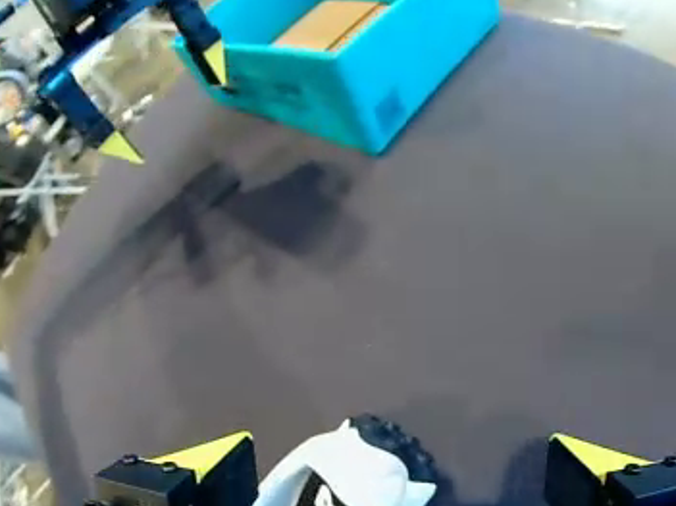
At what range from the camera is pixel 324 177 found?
456 millimetres

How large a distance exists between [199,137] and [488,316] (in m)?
0.51

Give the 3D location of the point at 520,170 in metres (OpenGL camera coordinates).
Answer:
(0.178, 0.086, -0.368)

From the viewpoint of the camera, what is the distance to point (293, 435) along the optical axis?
1.098ft

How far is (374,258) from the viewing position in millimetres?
383

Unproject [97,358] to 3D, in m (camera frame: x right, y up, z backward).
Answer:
(-0.347, -0.136, -0.489)

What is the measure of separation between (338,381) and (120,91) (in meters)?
3.60

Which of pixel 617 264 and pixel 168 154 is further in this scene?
pixel 168 154

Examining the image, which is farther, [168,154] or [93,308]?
[168,154]

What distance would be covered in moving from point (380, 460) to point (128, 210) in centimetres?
56.9

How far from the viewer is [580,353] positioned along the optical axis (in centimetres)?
27.3

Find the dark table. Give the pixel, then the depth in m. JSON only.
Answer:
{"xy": [569, 245], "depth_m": 0.316}

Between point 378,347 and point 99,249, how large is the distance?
516mm

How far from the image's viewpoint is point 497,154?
1.264 ft

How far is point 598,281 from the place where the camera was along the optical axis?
0.957 ft

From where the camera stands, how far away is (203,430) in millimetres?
373

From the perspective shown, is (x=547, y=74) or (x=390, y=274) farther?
(x=547, y=74)

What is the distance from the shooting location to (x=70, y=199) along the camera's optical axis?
7.968 ft
